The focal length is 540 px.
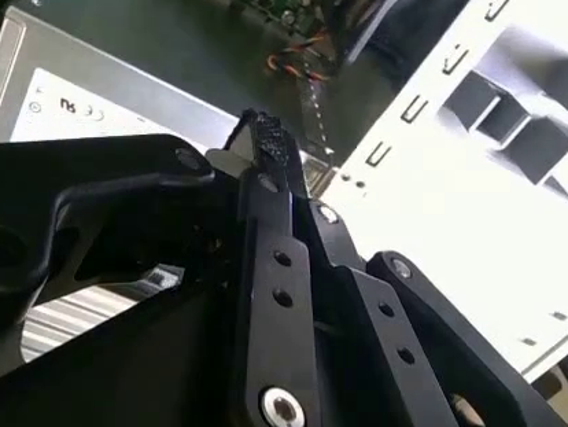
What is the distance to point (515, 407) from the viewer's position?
90 millimetres

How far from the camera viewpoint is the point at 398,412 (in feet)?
0.243

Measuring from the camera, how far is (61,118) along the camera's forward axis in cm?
21.2

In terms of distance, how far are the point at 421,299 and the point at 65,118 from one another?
16.4cm

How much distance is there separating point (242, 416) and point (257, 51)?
0.260 metres

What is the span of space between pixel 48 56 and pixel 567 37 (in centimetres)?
32.5

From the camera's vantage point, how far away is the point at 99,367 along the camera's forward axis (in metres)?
0.066

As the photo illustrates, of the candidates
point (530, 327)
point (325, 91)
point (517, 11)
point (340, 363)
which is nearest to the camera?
point (340, 363)

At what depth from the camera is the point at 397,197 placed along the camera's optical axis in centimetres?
43.5

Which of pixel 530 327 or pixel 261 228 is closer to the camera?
pixel 261 228

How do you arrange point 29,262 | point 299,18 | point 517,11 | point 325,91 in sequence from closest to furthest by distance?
point 29,262 → point 517,11 → point 325,91 → point 299,18

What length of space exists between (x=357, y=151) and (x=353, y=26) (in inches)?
1.99

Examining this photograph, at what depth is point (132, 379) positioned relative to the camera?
0.067 m

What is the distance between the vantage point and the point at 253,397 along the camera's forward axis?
0.211 feet

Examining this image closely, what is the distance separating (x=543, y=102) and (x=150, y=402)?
391mm

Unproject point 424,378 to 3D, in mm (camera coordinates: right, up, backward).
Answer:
(20, -24, -82)

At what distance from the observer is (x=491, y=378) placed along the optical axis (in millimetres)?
95

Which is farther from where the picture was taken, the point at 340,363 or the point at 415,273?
the point at 415,273

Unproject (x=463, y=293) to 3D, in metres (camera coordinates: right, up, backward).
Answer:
(0.159, -0.070, -0.502)

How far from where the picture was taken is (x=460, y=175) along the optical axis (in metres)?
0.426

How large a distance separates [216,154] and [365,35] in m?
0.096

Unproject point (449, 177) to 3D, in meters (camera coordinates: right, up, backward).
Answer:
(0.127, 0.028, -0.428)
